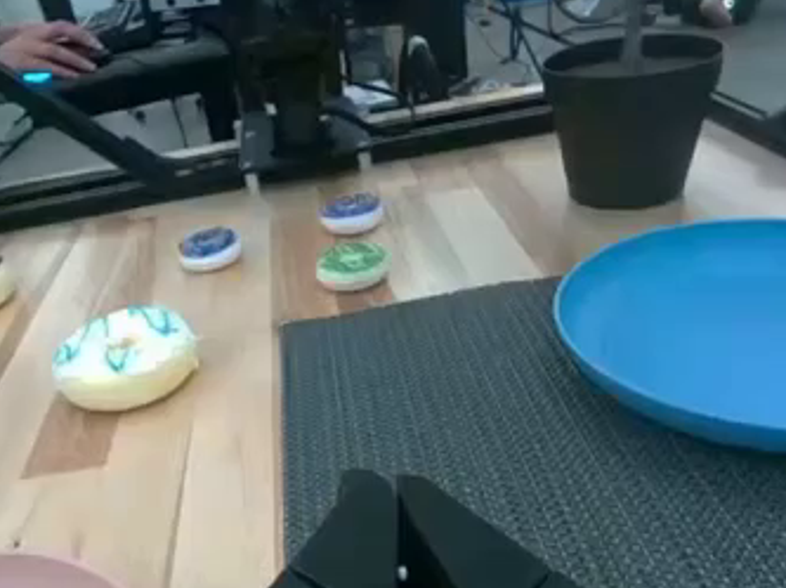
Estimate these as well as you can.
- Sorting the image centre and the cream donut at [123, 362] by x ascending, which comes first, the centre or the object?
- the object
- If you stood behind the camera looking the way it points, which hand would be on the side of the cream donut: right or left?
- left
